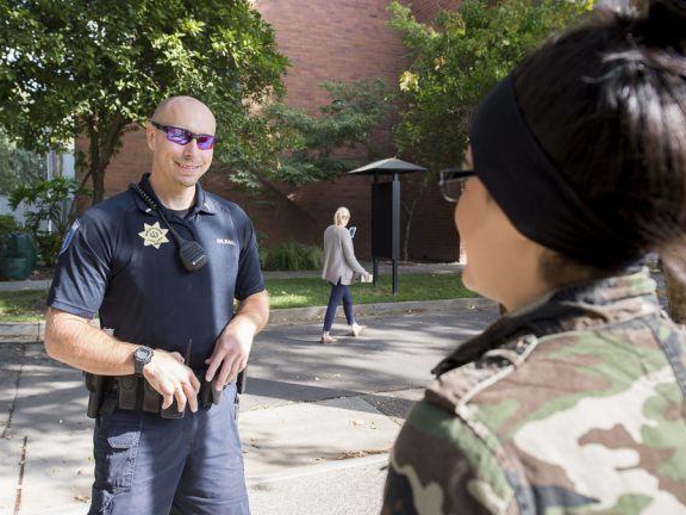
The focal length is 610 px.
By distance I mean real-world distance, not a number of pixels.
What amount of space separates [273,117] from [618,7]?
53.2ft

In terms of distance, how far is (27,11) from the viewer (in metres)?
8.67

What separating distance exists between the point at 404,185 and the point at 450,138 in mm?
4842

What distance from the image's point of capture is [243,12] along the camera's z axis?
34.2ft

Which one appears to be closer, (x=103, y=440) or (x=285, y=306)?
(x=103, y=440)

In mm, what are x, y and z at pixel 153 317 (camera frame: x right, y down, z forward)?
(-676, 214, 2144)

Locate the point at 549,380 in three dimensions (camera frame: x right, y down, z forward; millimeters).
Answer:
(251, 150, 747)

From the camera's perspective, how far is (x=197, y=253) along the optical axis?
224cm

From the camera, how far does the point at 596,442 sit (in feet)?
2.43

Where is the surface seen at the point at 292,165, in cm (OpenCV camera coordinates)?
(-143, -259, 1706)

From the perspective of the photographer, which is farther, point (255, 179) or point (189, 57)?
point (255, 179)

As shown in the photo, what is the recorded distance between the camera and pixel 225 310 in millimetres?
2373

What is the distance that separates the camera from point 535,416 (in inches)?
28.7

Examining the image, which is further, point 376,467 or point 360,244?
point 360,244

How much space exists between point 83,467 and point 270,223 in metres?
16.0

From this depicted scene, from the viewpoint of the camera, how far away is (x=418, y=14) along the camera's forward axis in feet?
71.4

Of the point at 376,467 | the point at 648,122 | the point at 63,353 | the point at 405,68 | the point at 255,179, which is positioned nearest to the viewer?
the point at 648,122

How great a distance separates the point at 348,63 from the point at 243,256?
19.7 meters

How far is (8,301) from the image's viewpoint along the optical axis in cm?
1098

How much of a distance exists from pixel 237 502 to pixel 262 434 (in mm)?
2575

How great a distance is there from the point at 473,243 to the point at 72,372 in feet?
21.5

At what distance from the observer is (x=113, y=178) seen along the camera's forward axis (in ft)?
58.4

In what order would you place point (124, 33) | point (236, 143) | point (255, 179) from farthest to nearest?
point (255, 179)
point (236, 143)
point (124, 33)
